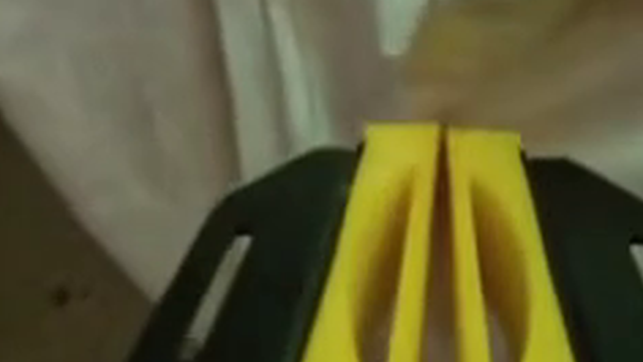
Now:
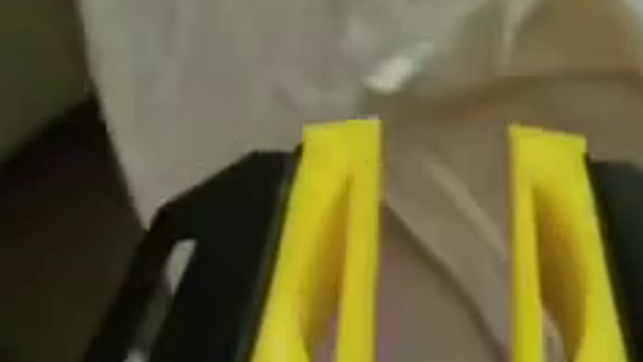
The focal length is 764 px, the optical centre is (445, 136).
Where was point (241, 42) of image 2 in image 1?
out of view
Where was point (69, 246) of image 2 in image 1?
out of view
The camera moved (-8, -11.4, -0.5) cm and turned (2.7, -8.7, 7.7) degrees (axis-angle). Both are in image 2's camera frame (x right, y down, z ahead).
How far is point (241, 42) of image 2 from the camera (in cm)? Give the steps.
Same point in image 1: out of view, so can't triangulate
Depth by eye ~ 27.3 cm
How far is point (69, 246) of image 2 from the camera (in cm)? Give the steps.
Same point in image 1: out of view, so can't triangulate
Depth by eye ~ 118.9 cm
